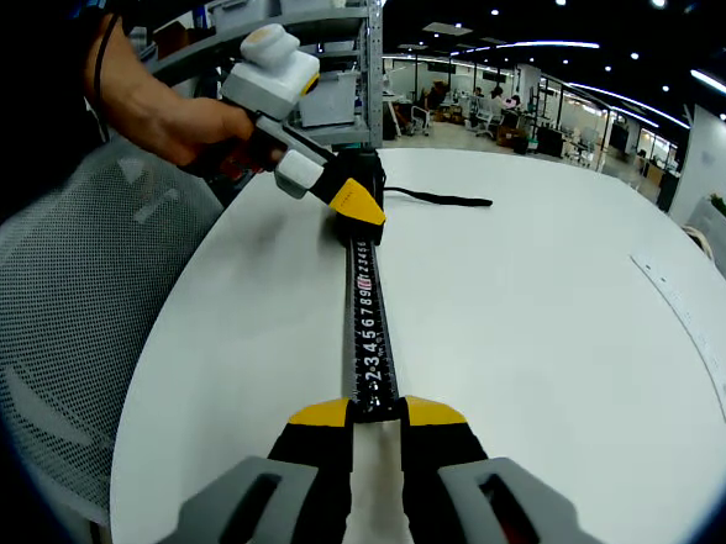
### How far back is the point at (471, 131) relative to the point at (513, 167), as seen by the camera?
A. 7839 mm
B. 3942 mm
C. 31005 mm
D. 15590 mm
B

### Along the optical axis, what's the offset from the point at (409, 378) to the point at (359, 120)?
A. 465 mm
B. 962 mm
B

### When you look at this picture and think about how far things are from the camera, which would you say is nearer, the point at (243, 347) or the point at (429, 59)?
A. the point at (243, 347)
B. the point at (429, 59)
A

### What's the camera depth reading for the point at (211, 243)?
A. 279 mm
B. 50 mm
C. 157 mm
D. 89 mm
A

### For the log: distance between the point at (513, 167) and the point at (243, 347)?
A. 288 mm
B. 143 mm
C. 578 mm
C

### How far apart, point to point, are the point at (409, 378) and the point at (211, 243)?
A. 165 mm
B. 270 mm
B

